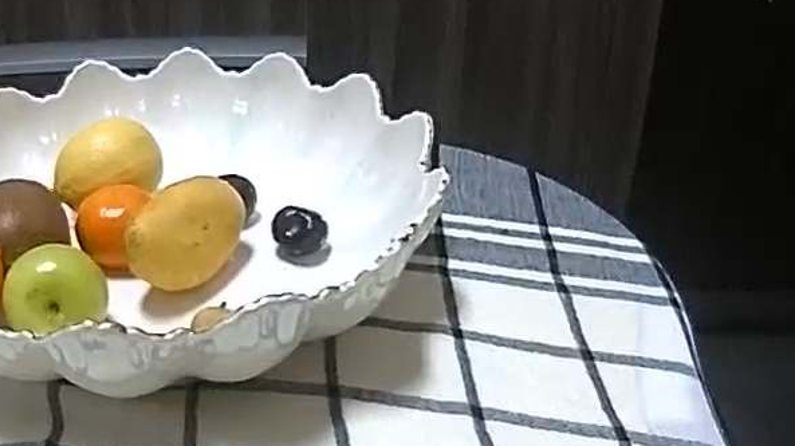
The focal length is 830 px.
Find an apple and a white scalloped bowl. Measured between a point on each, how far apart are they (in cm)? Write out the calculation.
Apple: pixel (51, 287), depth ≈ 35.0 cm
White scalloped bowl: pixel (326, 149), depth ≈ 47.3 cm
Gap across the image ≈ 14.8 cm
Depth gap = 47.3 - 35.0 = 12.3 cm
Straight-line distance = √(gap across the image² + depth gap²) = √(14.8² + 12.3²) = 19.2 cm
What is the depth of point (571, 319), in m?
0.394
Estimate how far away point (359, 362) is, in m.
0.374
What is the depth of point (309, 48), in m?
0.910
